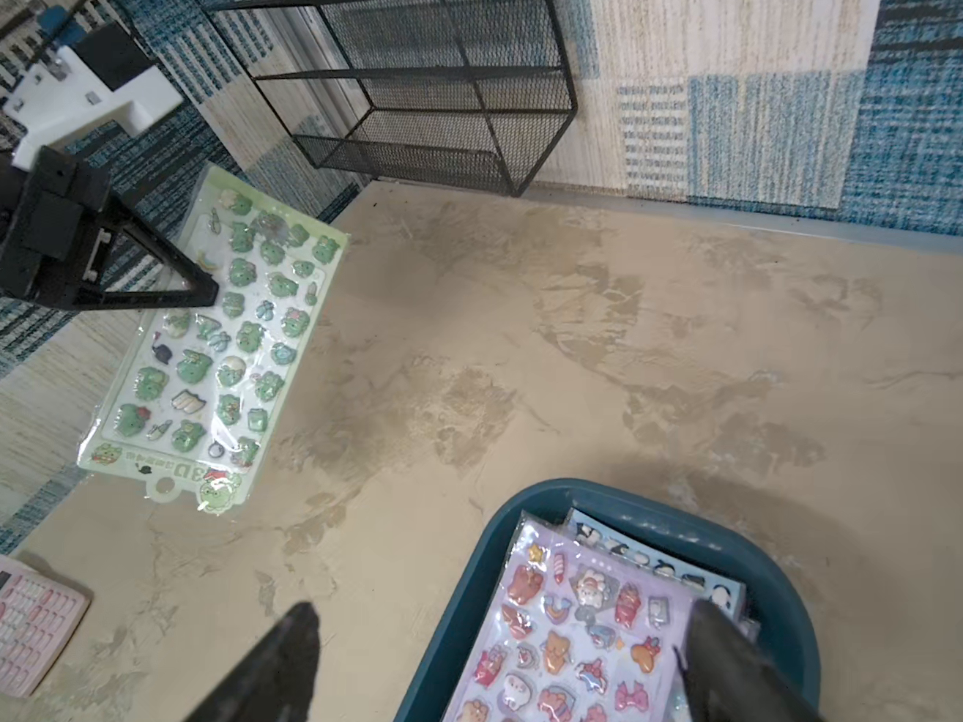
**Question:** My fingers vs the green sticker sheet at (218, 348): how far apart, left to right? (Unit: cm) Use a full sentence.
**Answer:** For the fingers to line up with the green sticker sheet at (218, 348), the hand should shift 19.0cm left.

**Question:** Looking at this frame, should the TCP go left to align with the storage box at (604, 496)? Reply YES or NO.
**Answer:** NO

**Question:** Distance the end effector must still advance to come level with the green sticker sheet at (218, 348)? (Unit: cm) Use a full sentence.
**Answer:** The fingertips would come level with the green sticker sheet at (218, 348) after a forward move of 23.2cm.

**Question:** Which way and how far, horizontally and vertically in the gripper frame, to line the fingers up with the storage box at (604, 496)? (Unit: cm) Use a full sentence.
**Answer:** To line the gripper up with the storage box at (604, 496) in its own frame, it should move 5.7cm right and 10.2cm down.

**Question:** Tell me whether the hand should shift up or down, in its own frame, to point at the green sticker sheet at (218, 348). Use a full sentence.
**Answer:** For pointing at the green sticker sheet at (218, 348), the required vertical shift in gripper coordinates is down.

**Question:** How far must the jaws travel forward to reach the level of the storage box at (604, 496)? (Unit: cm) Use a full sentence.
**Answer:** Depth-wise, along the approach, the storage box at (604, 496) lies in front of the fingers by 15.5cm.

